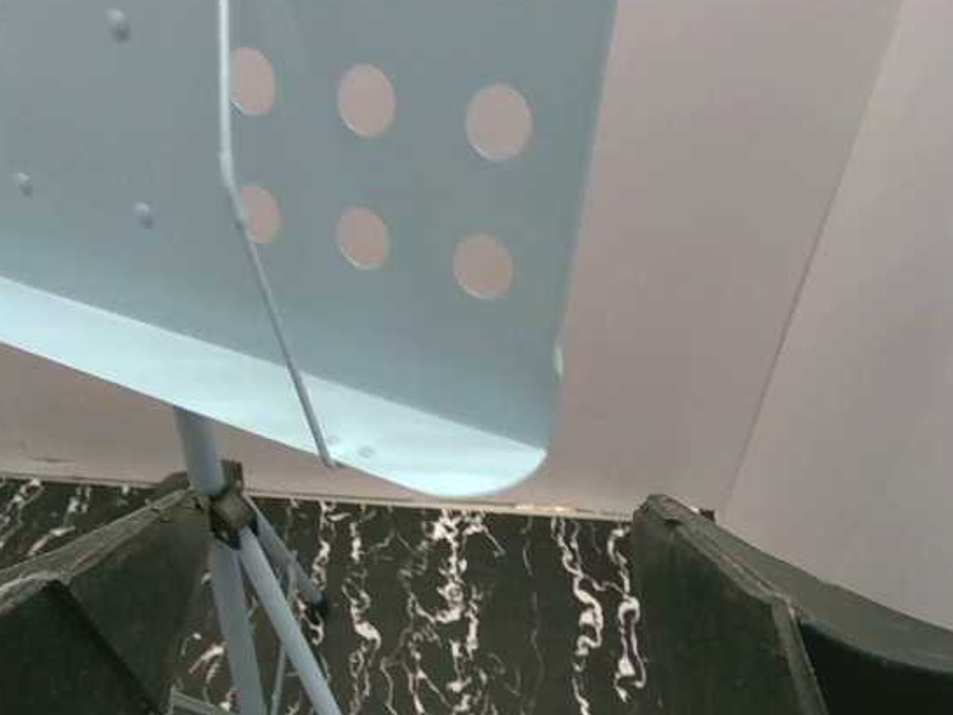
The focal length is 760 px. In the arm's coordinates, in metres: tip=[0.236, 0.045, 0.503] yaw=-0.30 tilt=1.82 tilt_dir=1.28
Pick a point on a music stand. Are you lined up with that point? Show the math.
Music stand: pixel (326, 310)
Where the gripper would land if lowered straight down: below the picture
Gap right in the picture ≈ -0.034 m
Gap up in the picture ≈ 0.127 m
Picture right, in the arm's axes = (cos(yaw), sin(yaw)) = (cos(-0.30), sin(-0.30)) = (0.955, -0.296)
Picture up, in the arm's axes = (-sin(yaw), cos(yaw)) = (0.296, 0.955)
Move = gap right * picture right + gap up * picture up = -0.034 * (0.955, -0.296) + 0.127 * (0.296, 0.955) = (0.005, 0.131) m
New position = tip + move = (0.236, 0.045) + (0.005, 0.131) = (0.241, 0.176) m
Length of the move = sqrt(0.005^2 + 0.131^2) = 0.131 m
Lined up (within 0.02 m)? 0.131 >= 0.02, so no
